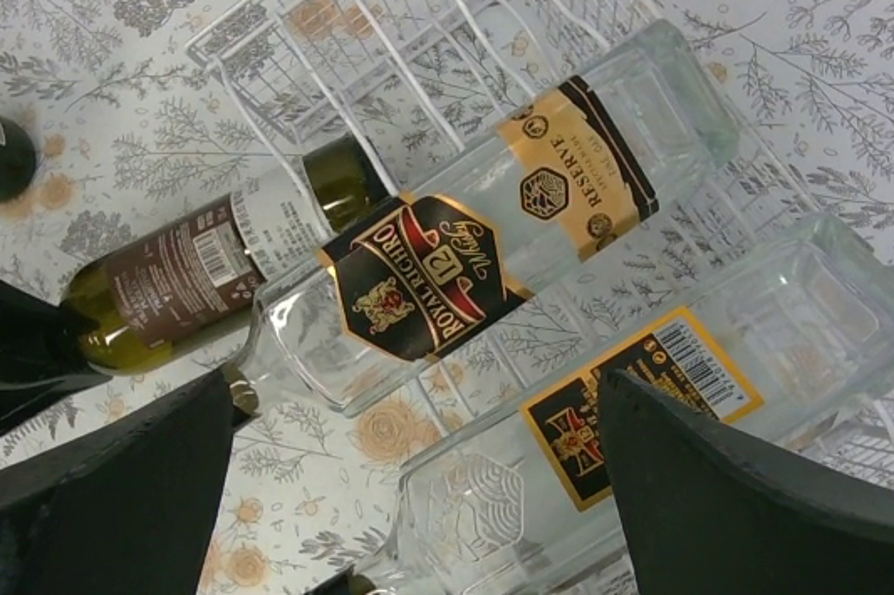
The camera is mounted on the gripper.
Should the brown label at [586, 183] go down or up in the frame in order to reach the wine bottle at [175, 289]?
Answer: down
To get the wine bottle over to the brown label, would it have to go right or left in the image?
Answer: right
From this view, does the brown label appear wider than 10 centimetres? Write 1 for yes and 0 for no.
Answer: 0
